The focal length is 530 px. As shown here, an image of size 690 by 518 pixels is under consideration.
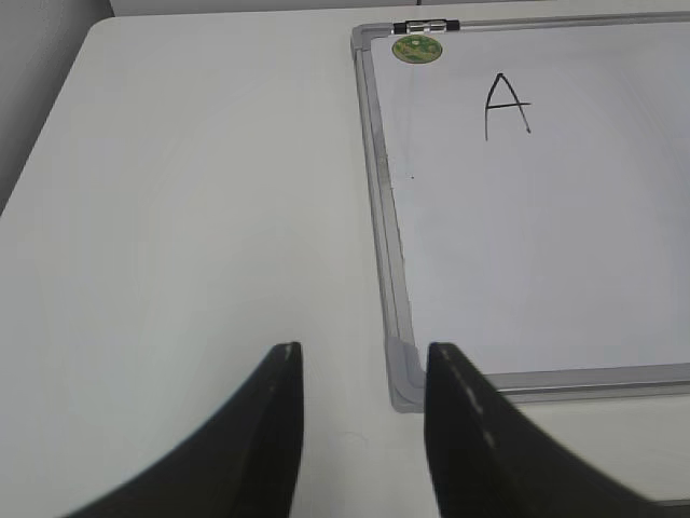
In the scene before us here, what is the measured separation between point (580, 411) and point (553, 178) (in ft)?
0.67

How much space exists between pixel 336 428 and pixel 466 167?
255 mm

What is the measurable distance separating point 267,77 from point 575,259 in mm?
358

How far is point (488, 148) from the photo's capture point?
1.597ft

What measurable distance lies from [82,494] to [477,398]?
0.31 meters

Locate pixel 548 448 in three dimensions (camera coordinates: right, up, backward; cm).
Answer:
(2.9, -3.0, -7.7)

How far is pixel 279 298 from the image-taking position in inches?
15.63

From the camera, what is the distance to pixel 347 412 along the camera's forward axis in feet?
1.12

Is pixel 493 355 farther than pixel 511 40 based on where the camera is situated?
No

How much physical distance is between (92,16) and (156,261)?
0.42 meters

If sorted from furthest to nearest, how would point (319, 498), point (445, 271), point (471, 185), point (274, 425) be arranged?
1. point (471, 185)
2. point (445, 271)
3. point (319, 498)
4. point (274, 425)

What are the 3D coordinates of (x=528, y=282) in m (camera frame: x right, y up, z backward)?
(0.137, -0.030, -0.397)

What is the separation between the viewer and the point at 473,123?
1.668 feet

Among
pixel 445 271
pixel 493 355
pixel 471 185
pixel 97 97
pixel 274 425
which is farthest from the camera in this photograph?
pixel 97 97

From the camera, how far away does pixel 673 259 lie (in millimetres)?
405

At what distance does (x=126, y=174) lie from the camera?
1.571 ft

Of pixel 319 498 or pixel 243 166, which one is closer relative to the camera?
pixel 319 498

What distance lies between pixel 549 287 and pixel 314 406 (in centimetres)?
19.2

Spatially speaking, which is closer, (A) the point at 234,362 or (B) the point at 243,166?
(A) the point at 234,362

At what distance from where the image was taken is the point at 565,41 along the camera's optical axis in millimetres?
589

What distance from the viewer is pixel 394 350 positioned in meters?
0.36

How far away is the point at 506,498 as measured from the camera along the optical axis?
6.5cm

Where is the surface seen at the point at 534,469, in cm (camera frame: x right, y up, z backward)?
(2.5, -3.0, -7.1)
